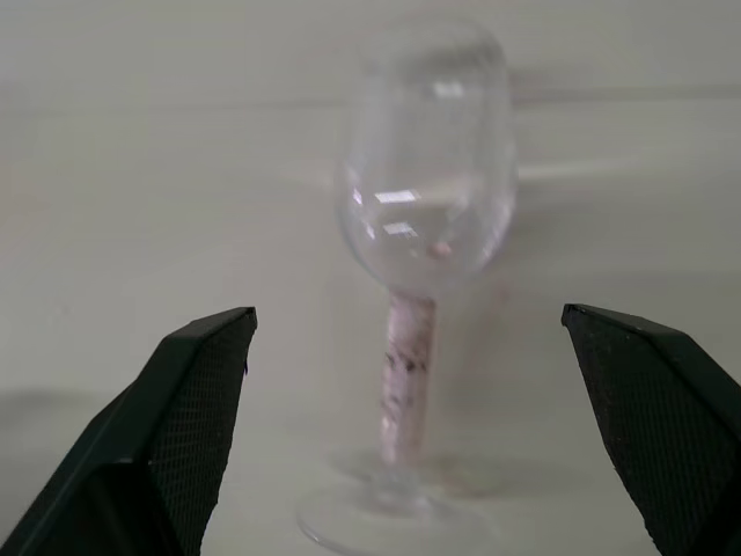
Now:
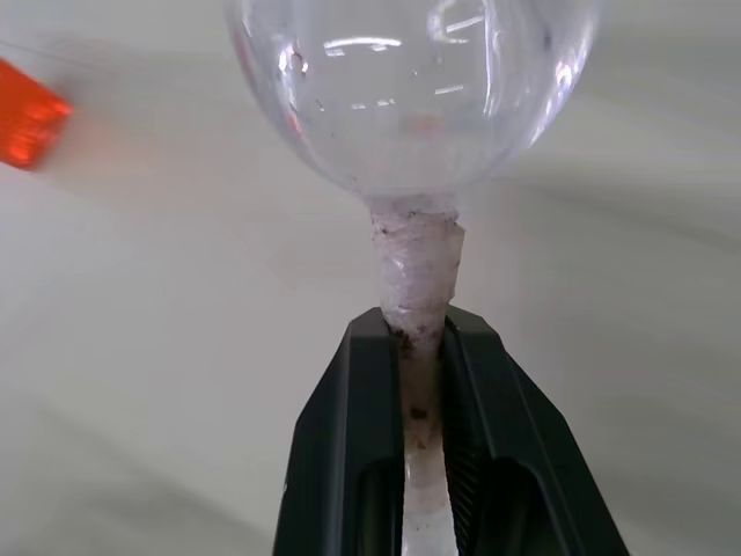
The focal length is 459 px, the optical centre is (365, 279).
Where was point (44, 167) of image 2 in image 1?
out of view
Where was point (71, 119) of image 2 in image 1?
out of view
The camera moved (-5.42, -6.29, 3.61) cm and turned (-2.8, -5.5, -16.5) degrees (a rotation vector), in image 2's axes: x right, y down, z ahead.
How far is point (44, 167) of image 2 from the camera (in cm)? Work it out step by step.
Same point in image 1: out of view, so can't triangulate
Depth by eye ≈ 28.0 cm
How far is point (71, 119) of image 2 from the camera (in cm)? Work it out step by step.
Same point in image 1: out of view, so can't triangulate
Depth by eye ≈ 28.1 cm
